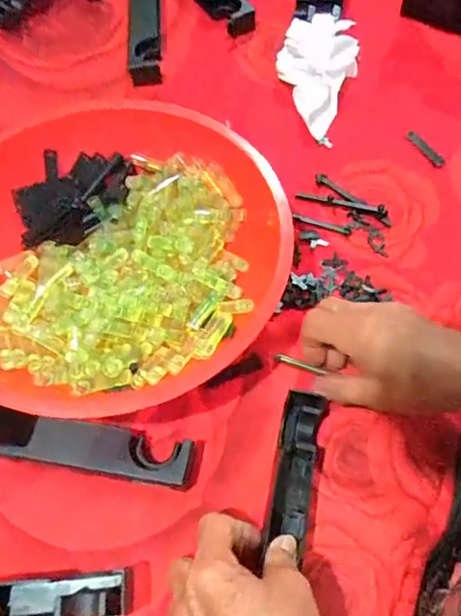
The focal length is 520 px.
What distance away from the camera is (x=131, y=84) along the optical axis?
21.23 inches

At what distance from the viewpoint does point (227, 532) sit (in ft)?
0.983

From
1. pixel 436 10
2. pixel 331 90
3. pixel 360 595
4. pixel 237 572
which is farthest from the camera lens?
pixel 436 10

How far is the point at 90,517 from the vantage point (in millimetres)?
341

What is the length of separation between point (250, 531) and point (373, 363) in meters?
0.129

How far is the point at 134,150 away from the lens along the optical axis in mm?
436

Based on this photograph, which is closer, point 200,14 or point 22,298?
point 22,298

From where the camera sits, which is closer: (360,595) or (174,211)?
(360,595)

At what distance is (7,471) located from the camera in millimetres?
354

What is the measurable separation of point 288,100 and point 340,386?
0.305m

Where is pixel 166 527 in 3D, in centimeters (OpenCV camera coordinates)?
(-4.0, 13.9, 33.5)

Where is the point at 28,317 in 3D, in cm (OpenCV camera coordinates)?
(-14.4, 0.7, 38.2)

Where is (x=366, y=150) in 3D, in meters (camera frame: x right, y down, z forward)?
(0.128, -0.148, 0.487)

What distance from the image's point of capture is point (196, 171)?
0.427 m

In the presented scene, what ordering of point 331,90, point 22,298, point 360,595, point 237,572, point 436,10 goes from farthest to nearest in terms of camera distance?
point 436,10 → point 331,90 → point 22,298 → point 360,595 → point 237,572

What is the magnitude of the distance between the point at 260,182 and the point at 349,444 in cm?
20.2

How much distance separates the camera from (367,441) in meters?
0.371

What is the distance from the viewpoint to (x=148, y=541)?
0.333 metres

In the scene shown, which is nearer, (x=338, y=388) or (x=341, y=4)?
(x=338, y=388)

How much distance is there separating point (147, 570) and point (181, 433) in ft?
0.283

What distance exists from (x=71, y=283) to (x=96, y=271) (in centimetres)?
2.0

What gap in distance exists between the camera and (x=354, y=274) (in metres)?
0.424

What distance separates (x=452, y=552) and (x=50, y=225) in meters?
0.390
